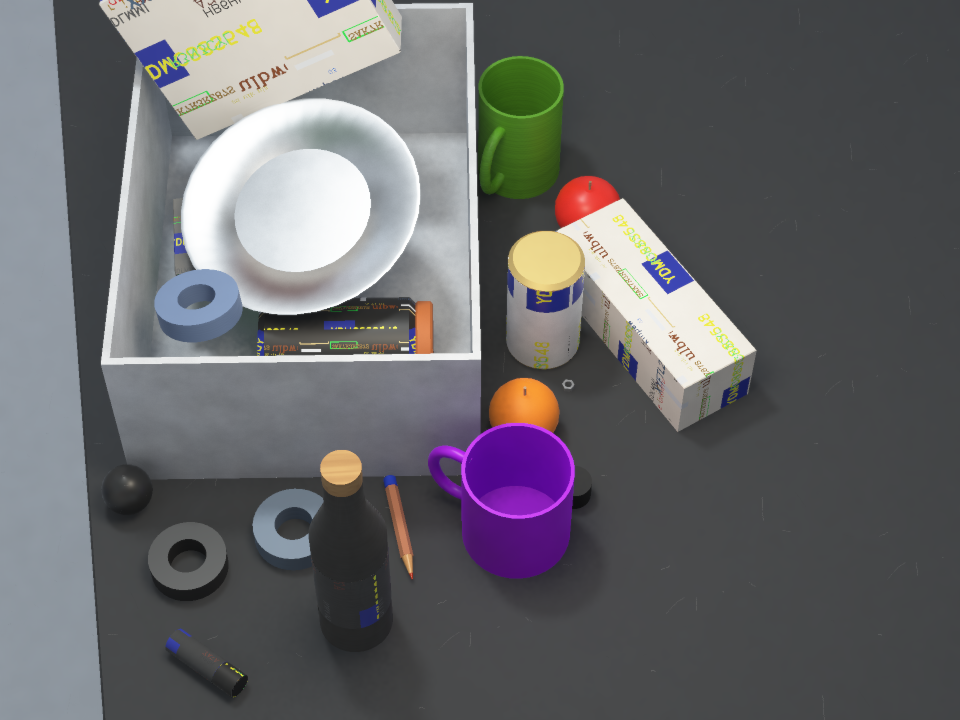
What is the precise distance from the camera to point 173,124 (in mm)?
1897

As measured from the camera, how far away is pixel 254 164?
1717 mm

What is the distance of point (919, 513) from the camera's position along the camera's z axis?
1.67 meters

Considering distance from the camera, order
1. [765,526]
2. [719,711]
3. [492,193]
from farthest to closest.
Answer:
[492,193] > [765,526] > [719,711]

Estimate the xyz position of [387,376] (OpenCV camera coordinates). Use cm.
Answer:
(-7.4, 1.3, 156.5)

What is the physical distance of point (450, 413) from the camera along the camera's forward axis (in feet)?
5.28

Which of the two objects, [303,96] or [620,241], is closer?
[620,241]

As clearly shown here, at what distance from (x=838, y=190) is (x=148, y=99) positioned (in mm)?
656

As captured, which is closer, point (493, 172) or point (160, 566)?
point (160, 566)

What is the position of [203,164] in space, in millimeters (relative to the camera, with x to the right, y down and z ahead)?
(-242, -171, 1715)

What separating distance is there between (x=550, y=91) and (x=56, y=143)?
4.034 feet

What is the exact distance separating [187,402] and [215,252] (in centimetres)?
15.6

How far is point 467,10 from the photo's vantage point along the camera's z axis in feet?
5.83

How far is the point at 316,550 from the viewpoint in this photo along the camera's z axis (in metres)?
1.48

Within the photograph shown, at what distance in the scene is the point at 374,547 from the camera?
4.845ft

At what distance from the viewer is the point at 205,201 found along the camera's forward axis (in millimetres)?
1702

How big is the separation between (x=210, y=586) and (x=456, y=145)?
20.93 inches
